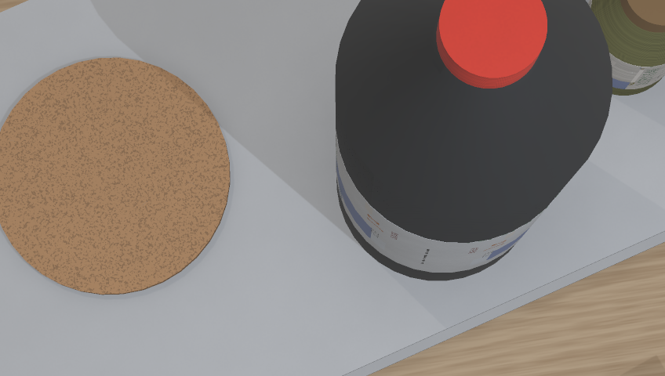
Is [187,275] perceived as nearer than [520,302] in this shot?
Yes

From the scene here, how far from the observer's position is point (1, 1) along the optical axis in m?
1.007

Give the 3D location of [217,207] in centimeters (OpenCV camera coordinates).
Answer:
(-5.0, 0.8, 83.3)

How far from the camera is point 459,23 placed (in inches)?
20.89

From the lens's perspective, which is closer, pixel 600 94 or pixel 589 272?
pixel 600 94

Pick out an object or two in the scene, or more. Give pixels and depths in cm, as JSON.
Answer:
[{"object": "bottle", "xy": [463, 124], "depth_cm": 56.5}]

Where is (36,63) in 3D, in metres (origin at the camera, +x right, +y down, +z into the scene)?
(-0.130, -0.055, 0.846)

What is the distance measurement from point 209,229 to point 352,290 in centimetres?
6.7

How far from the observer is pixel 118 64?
33.15 inches

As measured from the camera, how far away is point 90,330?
83.0cm

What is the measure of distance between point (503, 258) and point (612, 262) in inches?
6.42

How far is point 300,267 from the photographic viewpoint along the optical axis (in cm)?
83.4

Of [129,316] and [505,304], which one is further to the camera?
[505,304]

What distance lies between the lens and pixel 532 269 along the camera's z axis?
2.734 ft

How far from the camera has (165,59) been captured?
33.32 inches

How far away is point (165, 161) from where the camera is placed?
32.92 inches

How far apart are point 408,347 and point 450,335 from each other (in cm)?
2.2
